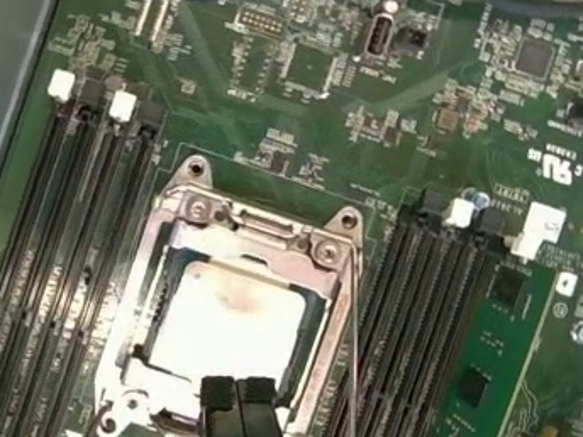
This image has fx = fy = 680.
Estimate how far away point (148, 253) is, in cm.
23.0
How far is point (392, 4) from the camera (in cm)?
22.0
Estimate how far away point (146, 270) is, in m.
0.23
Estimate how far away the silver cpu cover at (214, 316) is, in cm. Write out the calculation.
True span: about 7.7 cm
Edges: (125, 288), (336, 356)
Span in the image = sqrt((336 - 125)^2 + (356 - 288)^2) = 222 px
Distance = focal length * true span / span in the image = 680 * 7.7 / 222 = 23.6 cm
